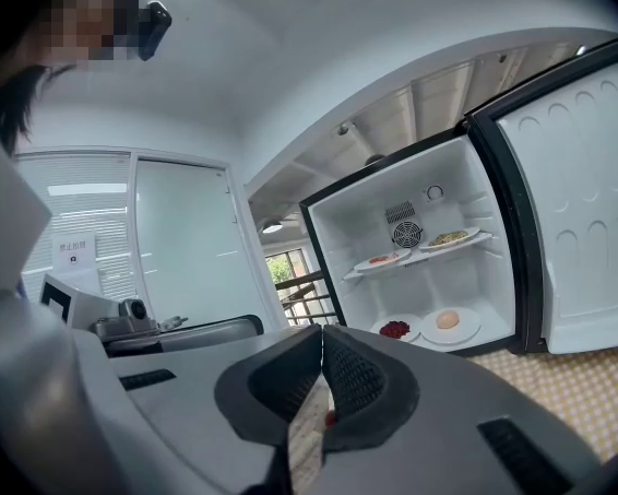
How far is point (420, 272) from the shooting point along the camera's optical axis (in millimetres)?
443

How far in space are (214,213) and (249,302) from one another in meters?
0.870

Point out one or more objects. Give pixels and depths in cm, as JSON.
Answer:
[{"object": "bun", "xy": [448, 321], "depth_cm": 30.0}]

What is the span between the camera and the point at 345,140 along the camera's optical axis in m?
3.304

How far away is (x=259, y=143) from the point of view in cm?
159.6

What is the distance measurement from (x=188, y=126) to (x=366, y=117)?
10.463ft

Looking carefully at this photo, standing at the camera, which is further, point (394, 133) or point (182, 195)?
point (394, 133)

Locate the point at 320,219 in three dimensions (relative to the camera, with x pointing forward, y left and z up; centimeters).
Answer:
(41.1, -2.9, 7.2)

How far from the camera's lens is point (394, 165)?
0.894 ft

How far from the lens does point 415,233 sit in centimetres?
42.8

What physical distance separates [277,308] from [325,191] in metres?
1.404

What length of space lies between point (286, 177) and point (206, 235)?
3166 mm

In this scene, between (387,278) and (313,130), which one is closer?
(387,278)

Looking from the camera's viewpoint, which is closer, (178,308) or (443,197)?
(443,197)

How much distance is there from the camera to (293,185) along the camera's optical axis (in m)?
4.450

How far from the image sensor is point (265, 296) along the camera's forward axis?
4.951 feet

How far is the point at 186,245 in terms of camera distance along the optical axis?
1141 mm

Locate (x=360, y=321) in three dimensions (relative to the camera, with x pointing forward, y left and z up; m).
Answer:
(0.420, -0.142, -0.207)
